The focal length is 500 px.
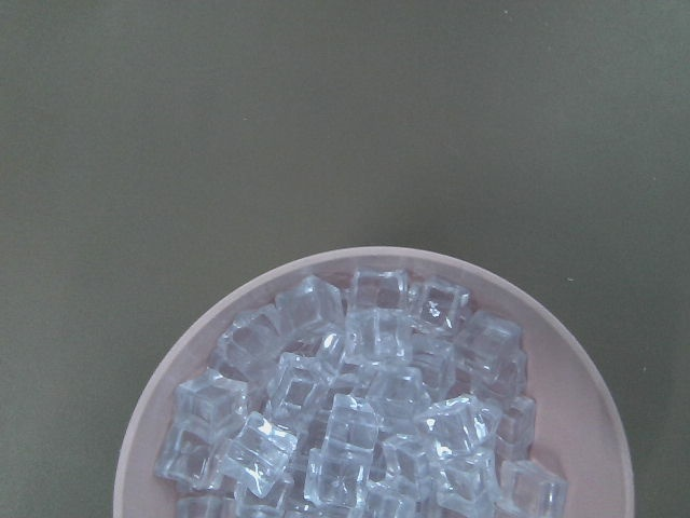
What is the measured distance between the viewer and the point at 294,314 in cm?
22.1

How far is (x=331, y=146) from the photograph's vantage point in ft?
0.957

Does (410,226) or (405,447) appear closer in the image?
(405,447)

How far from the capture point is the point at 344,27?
0.963 ft

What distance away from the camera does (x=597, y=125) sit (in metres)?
0.299

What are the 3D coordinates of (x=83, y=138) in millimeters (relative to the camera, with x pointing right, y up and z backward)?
(-149, 70, -286)

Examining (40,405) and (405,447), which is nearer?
(405,447)

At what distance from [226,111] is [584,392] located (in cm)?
23.4

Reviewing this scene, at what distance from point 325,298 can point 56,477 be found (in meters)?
0.196

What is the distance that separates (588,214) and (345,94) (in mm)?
160

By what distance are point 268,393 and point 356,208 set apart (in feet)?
0.387

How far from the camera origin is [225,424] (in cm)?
21.5

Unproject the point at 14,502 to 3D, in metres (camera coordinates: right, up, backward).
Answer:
(-0.186, -0.135, -0.280)

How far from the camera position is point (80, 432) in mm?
283

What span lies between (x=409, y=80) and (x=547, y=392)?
7.36 inches

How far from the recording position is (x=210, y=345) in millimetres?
215

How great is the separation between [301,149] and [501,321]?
148 millimetres

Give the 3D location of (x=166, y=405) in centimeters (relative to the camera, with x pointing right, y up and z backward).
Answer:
(-7.4, -5.9, -20.7)

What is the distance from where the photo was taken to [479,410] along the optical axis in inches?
8.86

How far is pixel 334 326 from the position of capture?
0.736 ft

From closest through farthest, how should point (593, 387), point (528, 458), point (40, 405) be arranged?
point (593, 387), point (528, 458), point (40, 405)

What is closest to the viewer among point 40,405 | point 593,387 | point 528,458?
point 593,387
